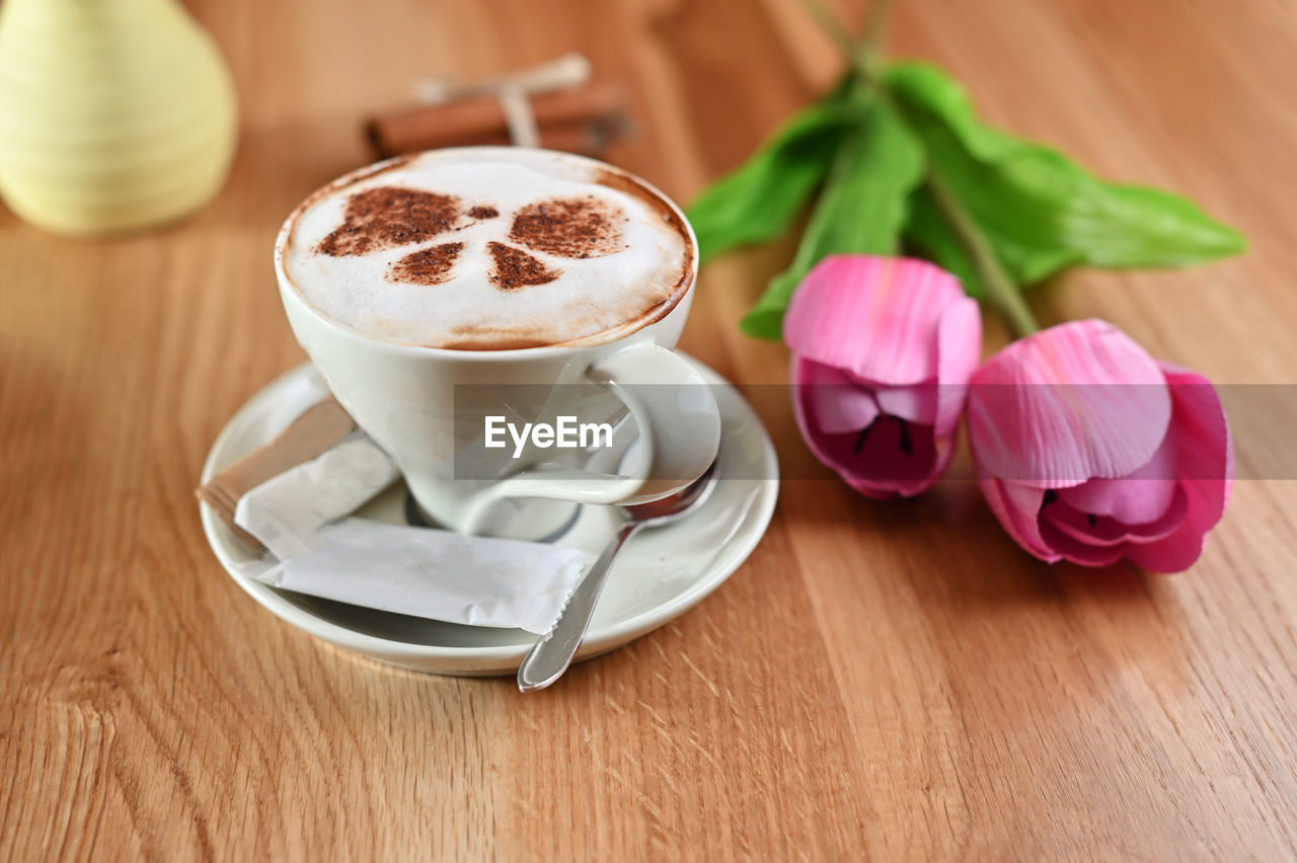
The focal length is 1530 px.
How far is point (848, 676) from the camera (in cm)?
38.2
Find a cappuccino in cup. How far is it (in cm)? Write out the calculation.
Location: (501, 325)
Endpoints: (295, 213), (714, 446)
Span in pixels = √((714 − 295)² + (446 − 213)²) = 479 px
Real span ≈ 11.5 cm
Depth = focal length × real span / span in pixels = 1530 × 11.5 / 479 = 36.7 cm
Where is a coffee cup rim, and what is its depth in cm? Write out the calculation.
Location: (464, 351)
Endpoints: (278, 258), (694, 278)
Span in pixels = √((694 − 278)² + (278 − 258)²) = 416 px
Real span ≈ 9.8 cm
Depth = focal length × real span / span in pixels = 1530 × 9.8 / 416 = 36.0 cm
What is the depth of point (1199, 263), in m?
0.53
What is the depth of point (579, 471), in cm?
38.2
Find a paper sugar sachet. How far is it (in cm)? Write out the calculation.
Location: (396, 550)
Endpoints: (240, 500), (564, 602)
Span in pixels = √((564 − 240)² + (602 − 500)²) = 340 px
Real span ≈ 8.4 cm
Depth = focal length × real span / span in pixels = 1530 × 8.4 / 340 = 37.8 cm
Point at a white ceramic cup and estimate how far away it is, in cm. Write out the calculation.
Location: (555, 371)
Endpoints: (322, 375), (718, 437)
Span in pixels = √((718 − 322)² + (437 − 375)²) = 401 px
Real span ≈ 9.3 cm
Depth = focal length × real span / span in pixels = 1530 × 9.3 / 401 = 35.5 cm
